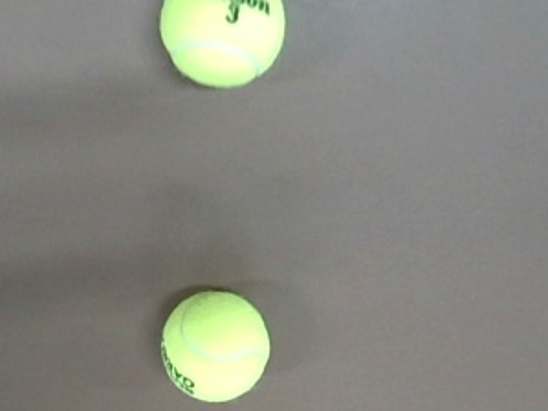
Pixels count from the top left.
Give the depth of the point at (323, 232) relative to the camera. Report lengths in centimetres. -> The depth is 45.9 centimetres.
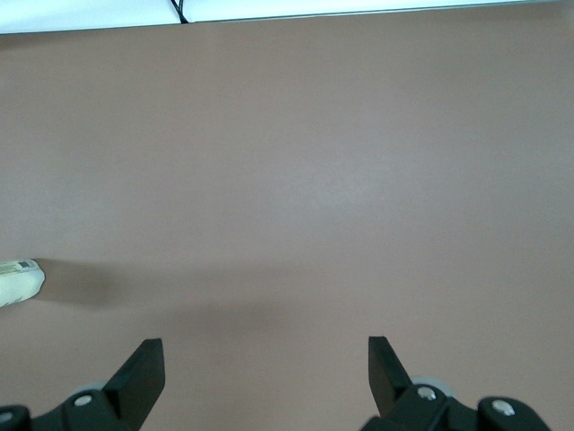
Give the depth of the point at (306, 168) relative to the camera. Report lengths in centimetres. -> The depth is 61.8 centimetres.
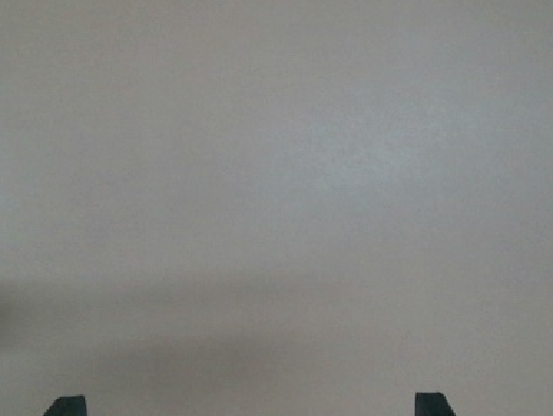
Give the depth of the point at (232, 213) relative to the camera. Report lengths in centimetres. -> The depth is 61.9 centimetres.
